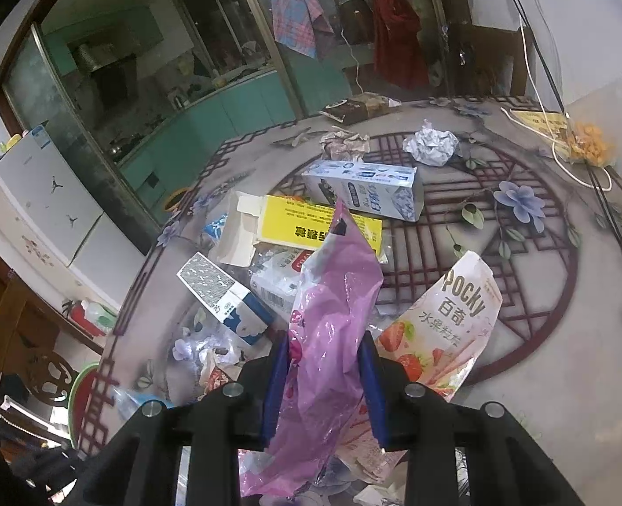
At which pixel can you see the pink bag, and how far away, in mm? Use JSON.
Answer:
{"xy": [330, 311], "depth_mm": 106}

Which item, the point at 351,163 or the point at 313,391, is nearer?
the point at 313,391

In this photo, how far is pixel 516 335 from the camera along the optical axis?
169mm

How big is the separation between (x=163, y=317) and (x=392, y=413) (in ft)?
1.12

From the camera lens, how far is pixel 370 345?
0.326 ft

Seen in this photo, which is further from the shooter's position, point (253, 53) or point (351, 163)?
point (253, 53)

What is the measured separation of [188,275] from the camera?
26.8 cm

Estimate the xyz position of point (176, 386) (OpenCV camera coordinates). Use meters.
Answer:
(-0.149, 0.142, 0.243)

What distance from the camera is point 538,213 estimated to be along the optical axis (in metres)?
0.24

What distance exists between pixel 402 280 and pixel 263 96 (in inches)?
101.75

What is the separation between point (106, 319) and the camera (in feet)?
4.68

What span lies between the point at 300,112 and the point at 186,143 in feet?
6.04

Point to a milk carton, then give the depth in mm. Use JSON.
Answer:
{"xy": [365, 190], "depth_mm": 293}

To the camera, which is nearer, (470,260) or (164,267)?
(470,260)

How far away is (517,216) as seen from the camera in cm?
24.4

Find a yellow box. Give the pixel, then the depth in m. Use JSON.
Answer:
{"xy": [316, 227], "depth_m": 0.221}

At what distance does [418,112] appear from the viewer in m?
0.50

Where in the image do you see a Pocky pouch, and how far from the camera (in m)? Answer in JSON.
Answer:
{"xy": [445, 329], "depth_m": 0.145}

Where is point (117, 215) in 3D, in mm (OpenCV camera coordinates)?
(-1395, -300, 1579)

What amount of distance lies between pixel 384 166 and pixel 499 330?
0.21 metres

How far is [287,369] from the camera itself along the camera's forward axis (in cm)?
10.1
